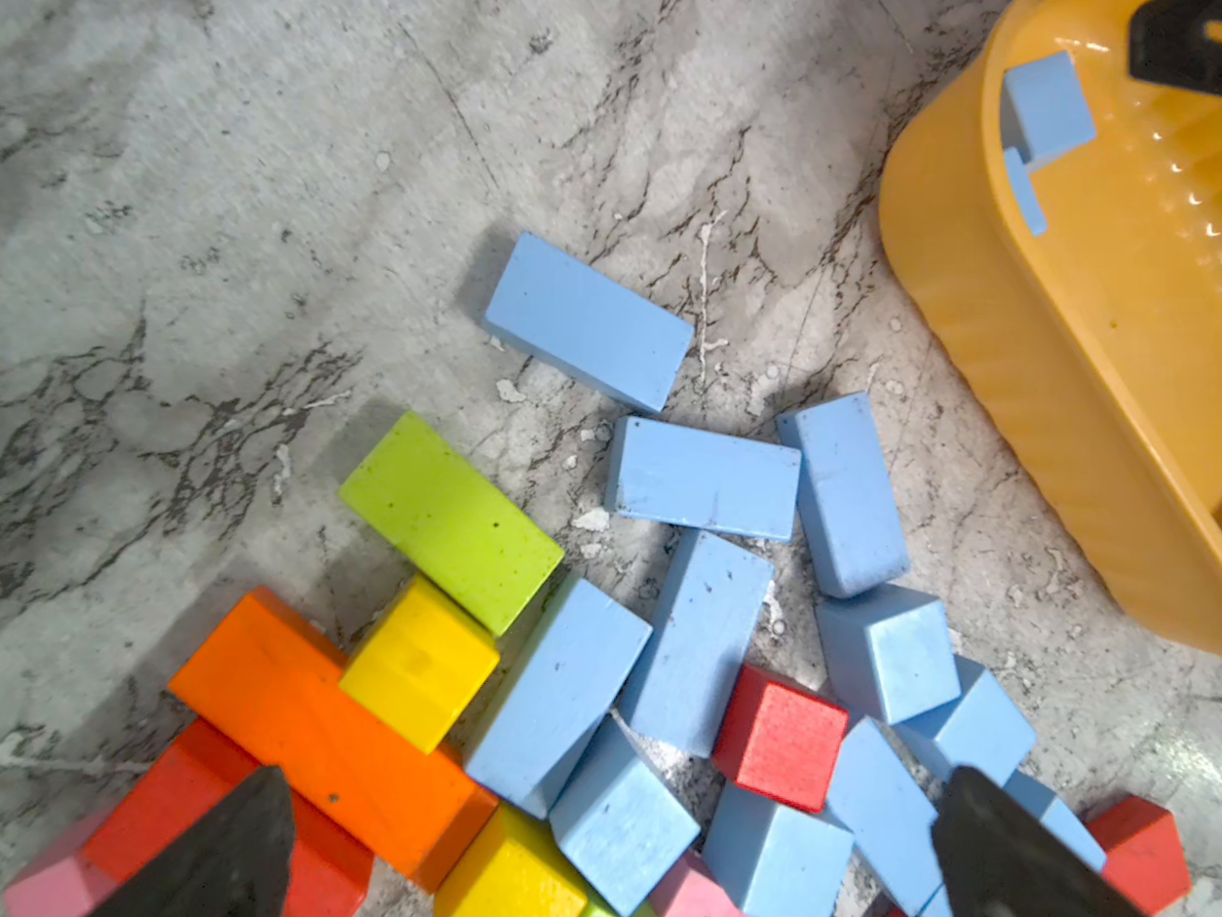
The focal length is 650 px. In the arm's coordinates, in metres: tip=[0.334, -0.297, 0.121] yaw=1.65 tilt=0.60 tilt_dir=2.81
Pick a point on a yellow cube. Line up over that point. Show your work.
Yellow cube: at (416, 673)
Spot straight below the gripper: (508, 632)
Error right in the picture ≈ -0.026 m
Error up in the picture ≈ -0.002 m
Picture right, in the arm's axes = (cos(yaw), sin(yaw)) = (cos(1.65), sin(1.65)) = (-0.079, 0.997)
Picture up, in the arm's axes = (-sin(yaw), cos(yaw)) = (-0.997, -0.079)
Move = error right * picture right + error up * picture up = -0.026 * (-0.079, 0.997) + (-0.002) * (-0.997, -0.079) = (0.004, -0.026) m
New position = tip + move = (0.334, -0.297) + (0.004, -0.026) = (0.338, -0.323) m
Distance to move = sqrt(0.004^2 + (-0.026)^2) = 0.026 m
Already lined up (within 0.02 m)? 0.026 >= 0.02, so no
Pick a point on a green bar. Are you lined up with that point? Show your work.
Green bar: at (416, 491)
Spot straight below the gripper: (508, 632)
Error right in the picture ≈ -0.027 m
Error up in the picture ≈ 0.040 m
Picture right, in the arm's axes = (cos(yaw), sin(yaw)) = (cos(1.65), sin(1.65)) = (-0.079, 0.997)
Picture up, in the arm's axes = (-sin(yaw), cos(yaw)) = (-0.997, -0.079)
Move = error right * picture right + error up * picture up = -0.027 * (-0.079, 0.997) + 0.040 * (-0.997, -0.079) = (-0.038, -0.030) m
New position = tip + move = (0.334, -0.297) + (-0.038, -0.030) = (0.296, -0.327) m
Distance to move = sqrt((-0.038)^2 + (-0.030)^2) = 0.048 m
Lined up (within 0.02 m)? 0.048 >= 0.02, so no
